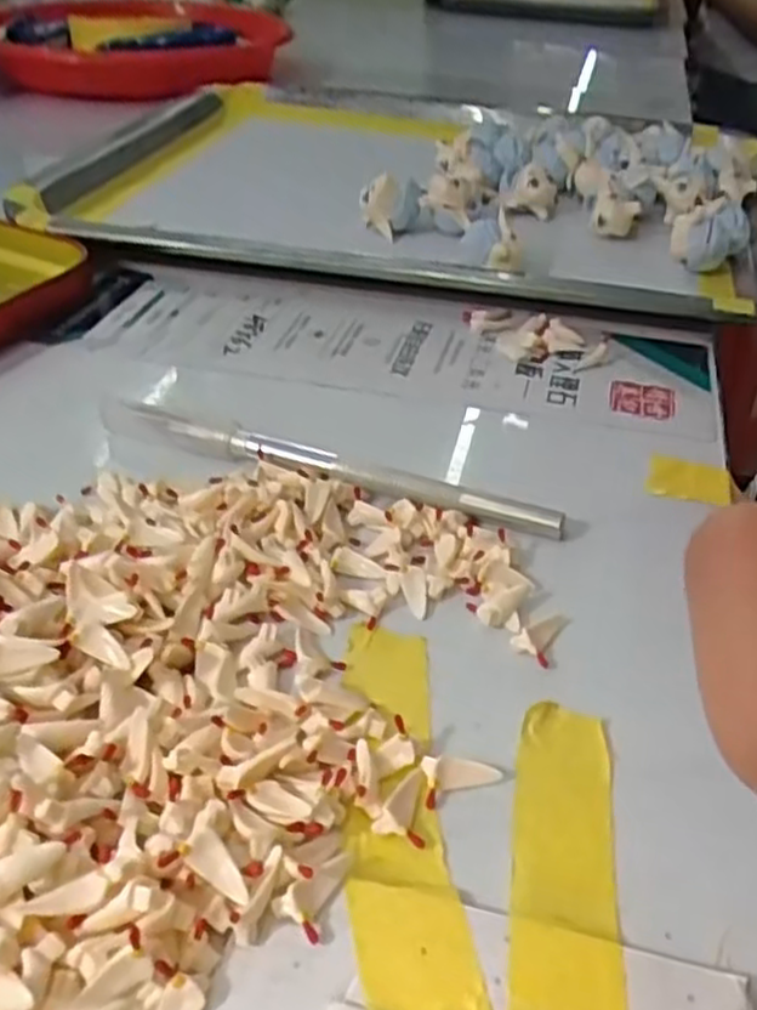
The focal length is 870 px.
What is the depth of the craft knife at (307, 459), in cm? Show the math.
Edges: (102, 409), (566, 526)
Actual span parallel to the image plane: about 14.1 cm
Span in the image = sqrt((566 - 102)^2 + (526 - 409)^2) = 479 px
Depth = focal length * actual span / span in the image = 870 * 14.1 / 479 = 25.6 cm
